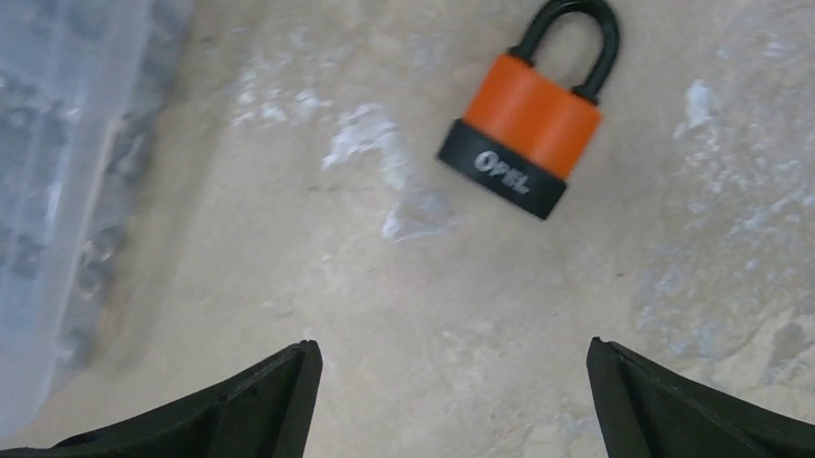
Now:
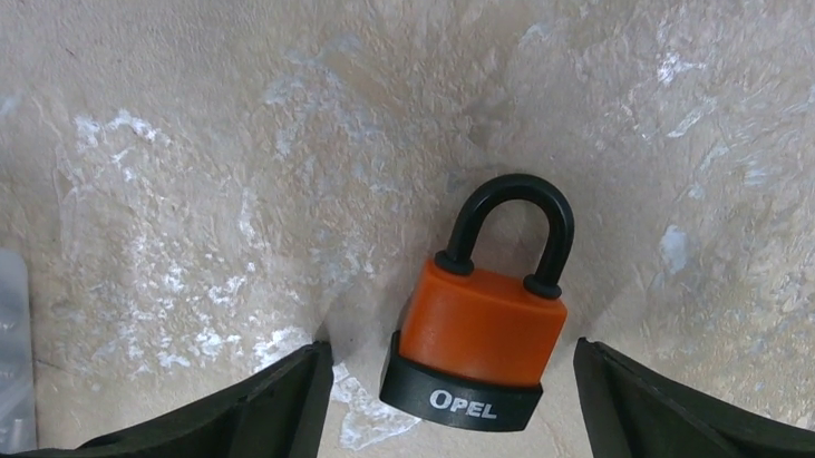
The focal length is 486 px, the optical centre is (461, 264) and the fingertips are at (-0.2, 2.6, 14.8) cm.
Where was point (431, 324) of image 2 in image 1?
[492, 94]
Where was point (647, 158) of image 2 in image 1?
[687, 11]
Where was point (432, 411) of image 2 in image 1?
[474, 172]
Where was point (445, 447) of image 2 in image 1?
[469, 260]
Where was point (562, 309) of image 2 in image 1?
[597, 113]
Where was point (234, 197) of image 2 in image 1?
out of view
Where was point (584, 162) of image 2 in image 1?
[637, 3]
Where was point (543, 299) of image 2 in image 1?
[584, 101]
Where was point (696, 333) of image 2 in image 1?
[704, 192]
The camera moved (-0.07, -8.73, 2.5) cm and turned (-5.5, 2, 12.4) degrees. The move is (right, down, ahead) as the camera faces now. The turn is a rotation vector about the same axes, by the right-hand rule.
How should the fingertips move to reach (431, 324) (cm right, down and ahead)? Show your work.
In image 1: (492, 94)
Lens distortion: small
Corrected for the turn = (492, 94) rotated by (5.5, -2, -12.4) degrees = (432, 39)
Disparity in y = 39 - 324 = -285 px
Pixels from centre = 39 - 264 = -225 px
Depth = (focal length * move down - pixels from centre * move ahead) / disparity = (486 * (-8.73) - (-225) * 2.5) / (-285) = (-4242.78 - (-562.5)) / (-285) = -3680.28 / (-285) = 12.9 cm
Right of the camera = (x - centre x) * depth / focal length = (431 - 461) * 12.9 / 486 = -0.8 cm
Down from the camera = (y - centre y) * depth / focal length = (324 - 264) * 12.9 / 486 = 1.6 cm
From the fingertips = (right, down, depth) - fingertips = (-0.8, 1.6, 12.9) - (-0.2, 2.6, 14.8) = (-0.6, -1.0, -1.9) cm
If I closed now, would that point be between the fingertips? no
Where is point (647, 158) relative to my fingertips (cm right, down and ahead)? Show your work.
In image 1: (687, 11)
Lens distortion: small
Corrected for the turn = (687, 11) rotated by (5.5, -2, -12.4) degrees = (613, -91)
Disparity in y = -91 - 158 = -249 px
Pixels from centre = -91 - 264 = -355 px
Depth = (focal length * move down - pixels from centre * move ahead) / disparity = (486 * (-8.73) - (-355) * 2.5) / (-249) = (-4242.78 - (-887.5)) / (-249) = -3355.28 / (-249) = 13.5 cm
Right of the camera = (x - centre x) * depth / focal length = (647 - 461) * 13.5 / 486 = 5.2 cm
Down from the camera = (y - centre y) * depth / focal length = (158 - 264) * 13.5 / 486 = -2.9 cm
From the fingertips = (right, down, depth) - fingertips = (5.2, -2.9, 13.5) - (-0.2, 2.6, 14.8) = (5.4, -5.5, -1.3) cm
If I closed now, would that point be between the fingertips? no
